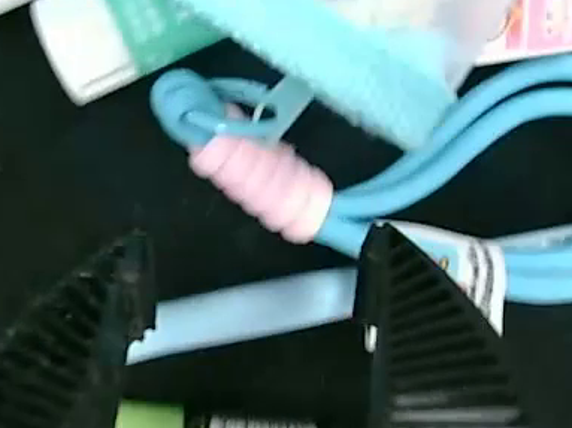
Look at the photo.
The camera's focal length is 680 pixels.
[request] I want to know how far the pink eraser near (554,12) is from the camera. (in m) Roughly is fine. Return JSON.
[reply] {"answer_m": 0.14}
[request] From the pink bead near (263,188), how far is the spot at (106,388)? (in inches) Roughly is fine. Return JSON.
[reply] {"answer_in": 2}
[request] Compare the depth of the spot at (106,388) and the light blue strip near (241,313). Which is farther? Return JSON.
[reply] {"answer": "light blue strip near (241,313)"}
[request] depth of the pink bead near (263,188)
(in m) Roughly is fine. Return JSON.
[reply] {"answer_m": 0.14}
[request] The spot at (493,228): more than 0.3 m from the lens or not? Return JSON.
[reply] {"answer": false}
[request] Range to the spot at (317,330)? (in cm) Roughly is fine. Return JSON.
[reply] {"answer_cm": 18}
